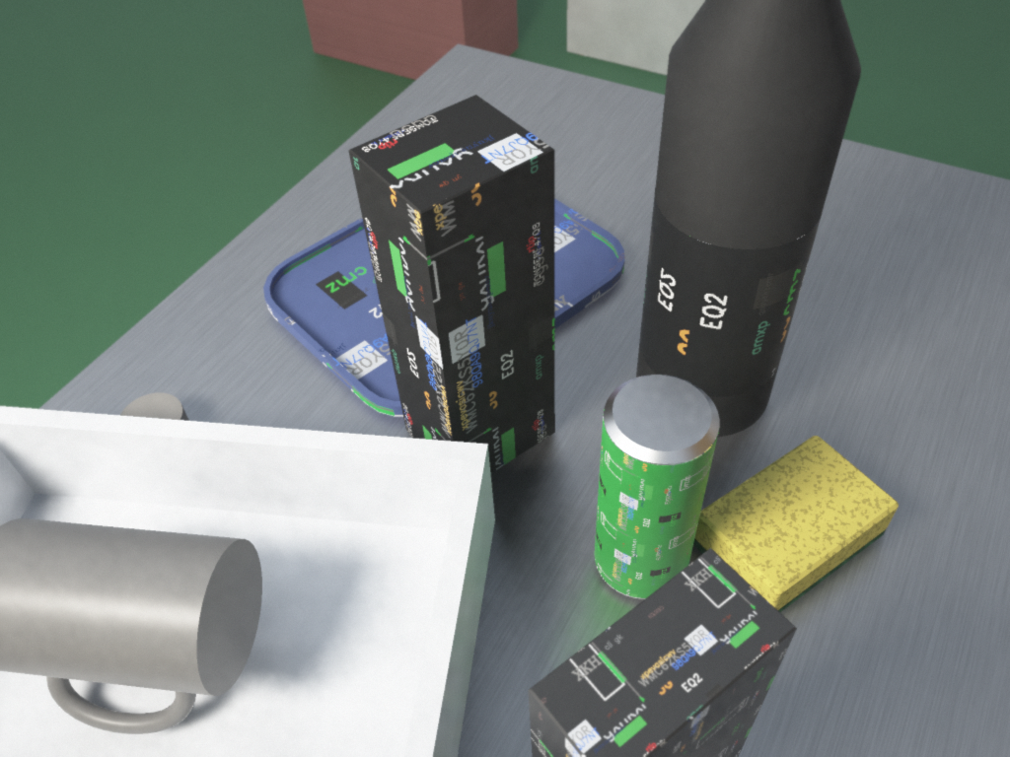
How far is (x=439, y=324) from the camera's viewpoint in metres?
0.432

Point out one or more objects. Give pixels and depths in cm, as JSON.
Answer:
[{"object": "can", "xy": [652, 480], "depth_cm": 40.0}, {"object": "sponge", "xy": [796, 521], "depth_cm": 48.0}]

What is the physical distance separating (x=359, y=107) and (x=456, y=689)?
1817 mm

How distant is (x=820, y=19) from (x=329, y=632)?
0.385m

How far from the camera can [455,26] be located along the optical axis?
76.08 inches

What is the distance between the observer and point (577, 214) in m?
0.697

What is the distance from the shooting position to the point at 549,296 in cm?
47.4

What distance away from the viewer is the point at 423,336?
455 mm

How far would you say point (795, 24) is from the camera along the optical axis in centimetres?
37.3

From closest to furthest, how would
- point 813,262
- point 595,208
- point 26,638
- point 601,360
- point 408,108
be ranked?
point 26,638 → point 601,360 → point 813,262 → point 595,208 → point 408,108

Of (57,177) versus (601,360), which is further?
(57,177)

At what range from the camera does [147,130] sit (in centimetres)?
200.8

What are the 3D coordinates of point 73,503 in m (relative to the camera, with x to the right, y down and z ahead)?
(-0.266, 0.077, 0.544)

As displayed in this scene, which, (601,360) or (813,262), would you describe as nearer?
(601,360)

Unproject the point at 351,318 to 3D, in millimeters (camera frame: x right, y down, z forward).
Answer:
(-111, -43, 641)

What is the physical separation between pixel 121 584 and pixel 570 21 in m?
1.968

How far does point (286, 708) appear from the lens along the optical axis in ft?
1.488

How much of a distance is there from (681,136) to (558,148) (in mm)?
368
